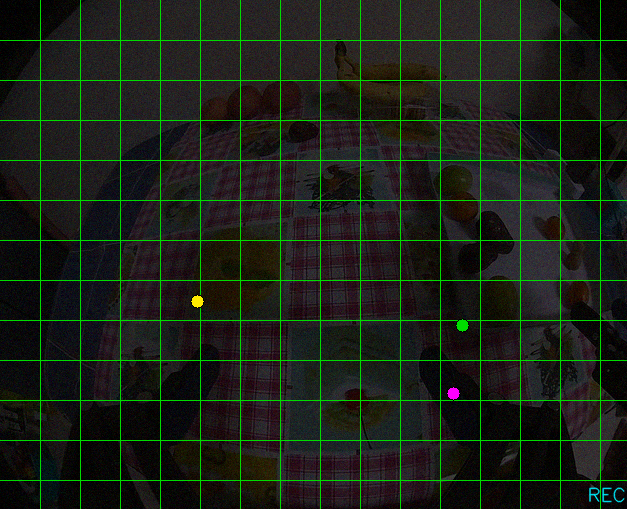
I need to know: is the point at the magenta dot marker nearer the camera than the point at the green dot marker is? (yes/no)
Yes.
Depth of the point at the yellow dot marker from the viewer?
241 millimetres.
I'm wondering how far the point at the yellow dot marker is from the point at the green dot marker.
265 millimetres.
